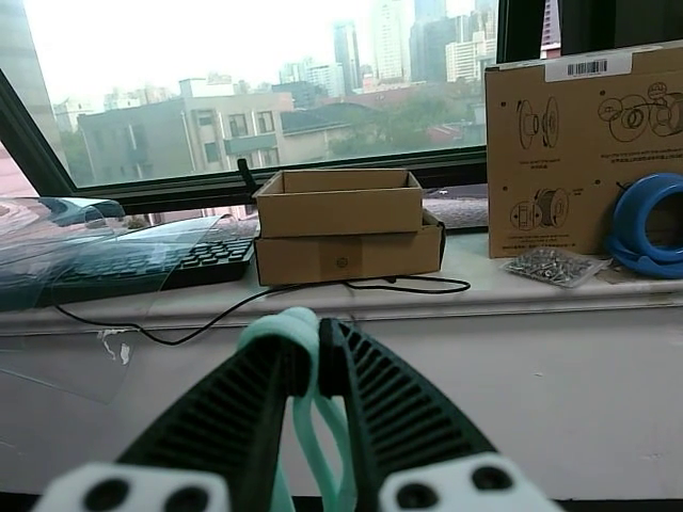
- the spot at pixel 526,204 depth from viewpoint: 54.9cm
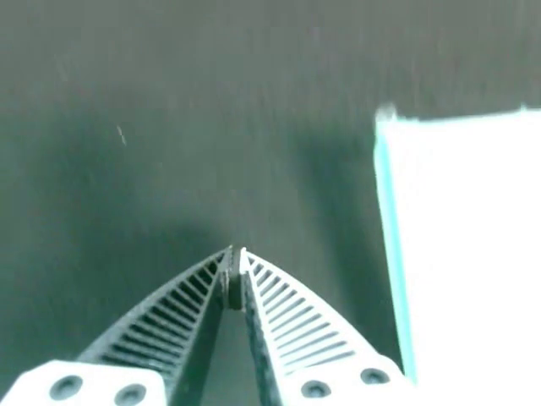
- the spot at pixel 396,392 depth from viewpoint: 7.4cm
